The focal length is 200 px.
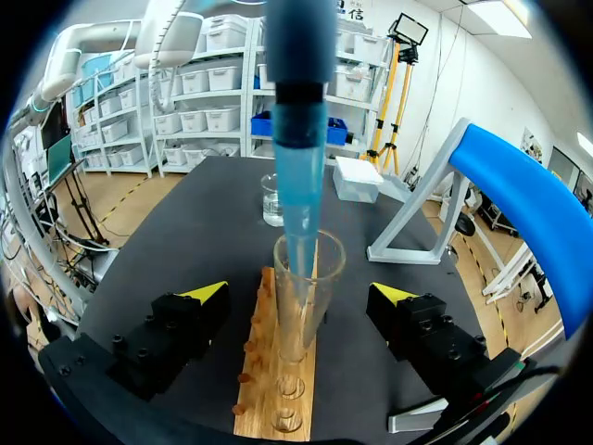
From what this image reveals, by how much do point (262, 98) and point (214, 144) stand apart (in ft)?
2.436

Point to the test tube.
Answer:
[312,316]

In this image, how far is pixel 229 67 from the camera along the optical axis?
127.5cm

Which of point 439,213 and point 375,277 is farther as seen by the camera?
point 439,213

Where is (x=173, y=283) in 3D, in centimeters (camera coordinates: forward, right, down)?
(24.2, -19.5, 10.3)

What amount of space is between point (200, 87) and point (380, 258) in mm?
2036

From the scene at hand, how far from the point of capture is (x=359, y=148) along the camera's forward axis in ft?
5.453

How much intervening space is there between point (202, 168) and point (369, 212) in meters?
0.501

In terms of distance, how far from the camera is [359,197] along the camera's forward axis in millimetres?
466

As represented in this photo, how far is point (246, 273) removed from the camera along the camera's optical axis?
0.917 ft

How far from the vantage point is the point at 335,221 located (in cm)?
40.4

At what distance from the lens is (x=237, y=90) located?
140.1cm

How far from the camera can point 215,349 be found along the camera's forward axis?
7.12 inches

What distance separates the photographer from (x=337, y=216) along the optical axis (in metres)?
0.416

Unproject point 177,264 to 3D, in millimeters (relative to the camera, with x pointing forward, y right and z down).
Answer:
(270, -203, 80)

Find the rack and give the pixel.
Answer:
(264, 408)

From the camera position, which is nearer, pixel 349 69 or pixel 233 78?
pixel 349 69

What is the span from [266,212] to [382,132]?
2.130m

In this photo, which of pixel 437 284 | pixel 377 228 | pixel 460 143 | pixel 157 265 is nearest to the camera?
pixel 460 143
